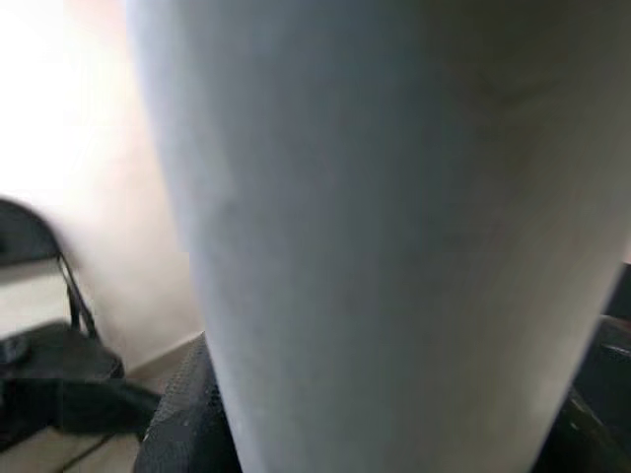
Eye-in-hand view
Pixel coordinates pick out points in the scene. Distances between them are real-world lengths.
Between the point at (424, 376) and the point at (310, 455), the distance is 1.0 inches.
Relative to the camera, the point at (41, 255) is deeper than the point at (316, 386) by 30.1 inches.
The distance from the camera to the point at (328, 156) is 1.6 inches.
In this image, the depth of the point at (310, 455) is roughly 2.4 inches.
The z-distance from the camera to the point at (424, 376) is 2.0 inches.
The direct distance between the point at (41, 255) and the point at (579, 414) works out to 38.1 inches.
